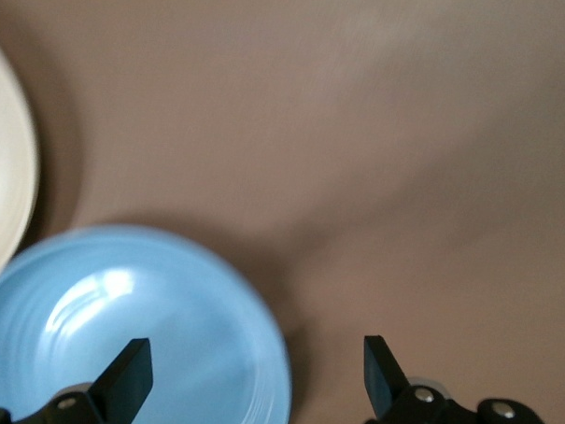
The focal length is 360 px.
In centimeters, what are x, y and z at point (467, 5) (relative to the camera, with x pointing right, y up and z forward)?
(10.9, 12.2, 20.9)

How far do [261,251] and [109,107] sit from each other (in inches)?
5.09

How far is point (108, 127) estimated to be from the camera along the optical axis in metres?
0.221

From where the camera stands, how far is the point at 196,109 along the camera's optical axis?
0.720ft

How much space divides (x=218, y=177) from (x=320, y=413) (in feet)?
0.581

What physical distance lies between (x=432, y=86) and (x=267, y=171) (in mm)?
113

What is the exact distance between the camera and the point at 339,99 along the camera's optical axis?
0.218 m

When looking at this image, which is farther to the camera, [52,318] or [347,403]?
[347,403]

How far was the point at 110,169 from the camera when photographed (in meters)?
0.226

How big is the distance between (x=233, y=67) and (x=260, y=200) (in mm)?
82

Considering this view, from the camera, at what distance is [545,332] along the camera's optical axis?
24.1 cm

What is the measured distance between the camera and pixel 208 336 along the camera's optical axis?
23.1 centimetres

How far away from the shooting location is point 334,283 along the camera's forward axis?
23.6cm

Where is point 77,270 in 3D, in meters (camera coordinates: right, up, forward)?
(-0.127, -0.036, 0.222)

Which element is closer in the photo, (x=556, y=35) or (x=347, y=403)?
(x=556, y=35)

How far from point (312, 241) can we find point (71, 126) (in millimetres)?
166

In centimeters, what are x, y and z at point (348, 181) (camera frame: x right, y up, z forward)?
(4.1, 1.9, 22.6)

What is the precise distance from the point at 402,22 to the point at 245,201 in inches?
5.59

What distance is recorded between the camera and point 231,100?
0.219m

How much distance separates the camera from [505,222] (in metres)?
0.230
